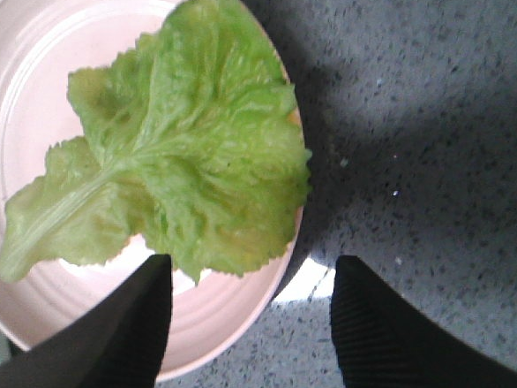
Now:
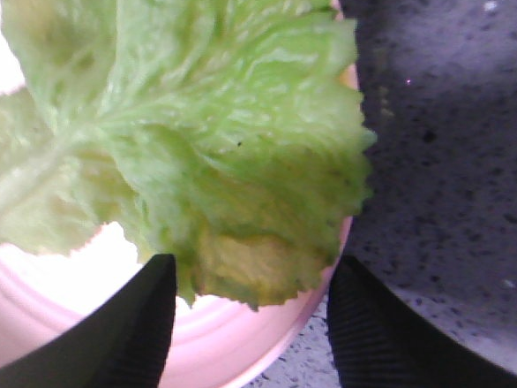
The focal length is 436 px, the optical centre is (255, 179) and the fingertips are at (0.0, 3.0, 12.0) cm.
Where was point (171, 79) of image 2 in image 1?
[184, 125]
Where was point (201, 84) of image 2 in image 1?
[203, 127]
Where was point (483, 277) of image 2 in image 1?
[381, 256]
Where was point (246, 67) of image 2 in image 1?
[231, 114]
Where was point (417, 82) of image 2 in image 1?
[336, 127]
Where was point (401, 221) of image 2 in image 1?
[328, 219]
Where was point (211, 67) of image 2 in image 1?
[210, 117]
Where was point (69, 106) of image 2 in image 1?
[113, 146]
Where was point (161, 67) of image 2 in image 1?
[177, 117]
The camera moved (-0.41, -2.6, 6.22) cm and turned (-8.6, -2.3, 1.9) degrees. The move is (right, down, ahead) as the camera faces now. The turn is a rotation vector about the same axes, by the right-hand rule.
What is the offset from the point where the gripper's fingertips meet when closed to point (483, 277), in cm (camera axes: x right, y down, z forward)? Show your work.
In image 1: (381, 256)
Lens distortion: small
Corrected for the turn = (381, 256) rotated by (8.6, 2.3, -1.9) degrees = (400, 186)
Parallax in y = 186 - 277 = -91 px
Pixels from centre = 186 - 179 = 7 px
Depth = (focal length × move down - pixels from centre × move ahead) / parallax = (436 × (-2.6) - 7 × 6.22) / (-91) = (-1133.6 - 43.54) / (-91) = -1177.14 / (-91) = 12.9 cm
Right of the camera = (x - centre x) × depth / focal length = (483 - 255) × 12.9 / 436 = 6.7 cm
Down from the camera = (y - centre y) × depth / focal length = (277 - 179) × 12.9 / 436 = 2.9 cm
From the fingertips = (right, down, depth) - fingertips = (6.7, 2.9, 12.9) - (0.0, 3.0, 12.0) = (6.7, -0.1, 0.9) cm
Is that point where the fingertips would close? no
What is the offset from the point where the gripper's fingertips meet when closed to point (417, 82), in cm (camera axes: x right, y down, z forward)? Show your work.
In image 1: (336, 127)
Lens distortion: small
Corrected for the turn = (336, 127) rotated by (8.6, 2.3, -1.9) degrees = (354, 55)
Parallax in x = 354 - 417 = -63 px
Pixels from centre = 354 - 255 = 99 px
Depth = (focal length × move right - pixels from centre × move ahead) / parallax = (436 × (-0.41) - 99 × 6.22) / (-63) = (-178.76 - 615.78) / (-63) = -794.54 / (-63) = 12.6 cm
Right of the camera = (x - centre x) × depth / focal length = (417 - 255) × 12.6 / 436 = 4.7 cm
Down from the camera = (y - centre y) × depth / focal length = (82 - 179) × 12.6 / 436 = -2.8 cm
From the fingertips = (right, down, depth) - fingertips = (4.7, -2.8, 12.6) - (0.0, 3.0, 12.0) = (4.7, -5.8, 0.6) cm
Is that point where the fingertips would close? no
